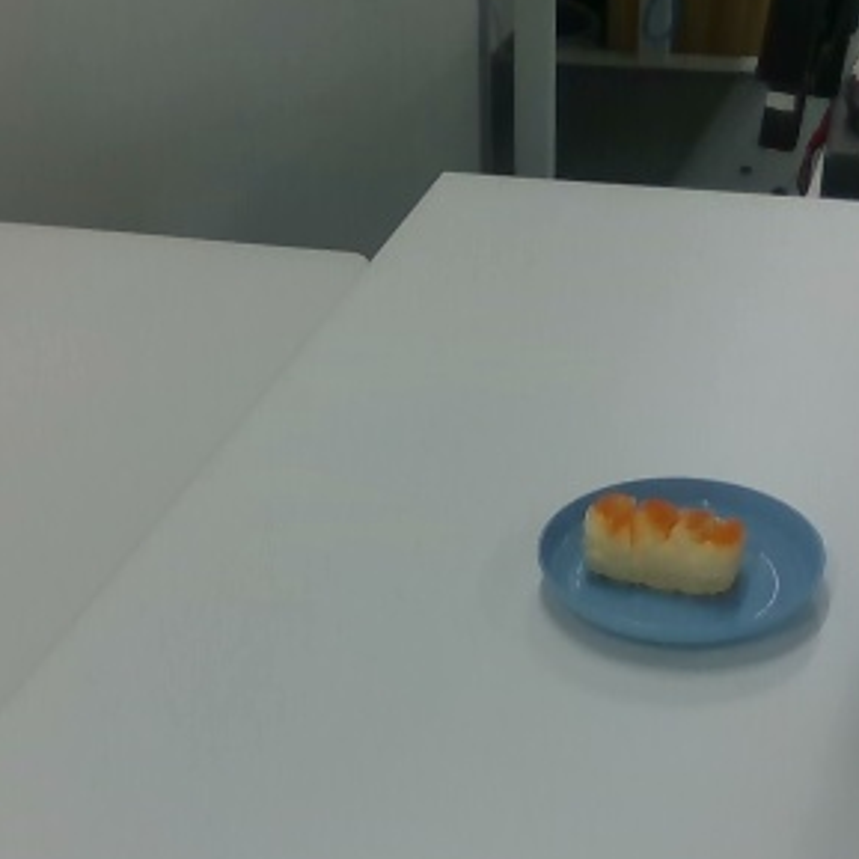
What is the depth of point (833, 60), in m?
1.109
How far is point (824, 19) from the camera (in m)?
1.029
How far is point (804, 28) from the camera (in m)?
0.993
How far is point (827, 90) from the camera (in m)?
1.121
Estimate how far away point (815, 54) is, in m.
1.025
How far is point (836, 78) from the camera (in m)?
1.114
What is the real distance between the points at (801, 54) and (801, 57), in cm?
0.2
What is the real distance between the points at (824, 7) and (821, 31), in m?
0.013
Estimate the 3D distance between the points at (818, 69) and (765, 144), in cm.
9.4
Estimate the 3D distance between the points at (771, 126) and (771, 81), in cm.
3.6
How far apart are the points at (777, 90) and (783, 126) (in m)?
0.021
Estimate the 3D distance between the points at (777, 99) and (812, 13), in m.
0.059
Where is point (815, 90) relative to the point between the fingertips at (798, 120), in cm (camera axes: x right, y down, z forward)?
1.9, -2.7, 2.9
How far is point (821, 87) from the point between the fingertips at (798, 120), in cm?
4.4
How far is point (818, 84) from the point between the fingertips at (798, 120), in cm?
4.4
